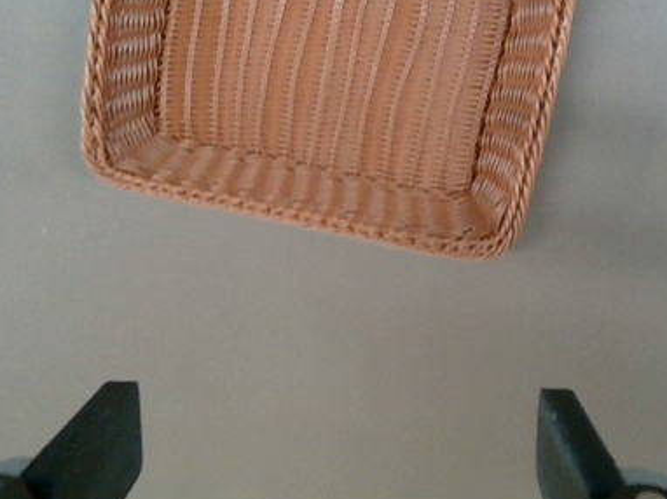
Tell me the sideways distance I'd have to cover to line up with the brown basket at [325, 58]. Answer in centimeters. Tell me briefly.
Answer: Roughly 3.7 cm left for the brown basket.
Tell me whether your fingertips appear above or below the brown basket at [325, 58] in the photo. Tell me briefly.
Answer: The fingertips appear below the brown basket at [325, 58] in the photo.
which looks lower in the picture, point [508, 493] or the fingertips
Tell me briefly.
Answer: In the picture, point [508, 493] appears lower than the fingertips.
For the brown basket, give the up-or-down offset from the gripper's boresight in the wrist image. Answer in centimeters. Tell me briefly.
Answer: 11.9 cm up in the wrist view.
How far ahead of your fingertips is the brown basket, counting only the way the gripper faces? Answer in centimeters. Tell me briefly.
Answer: Approximately 40.4 cm.
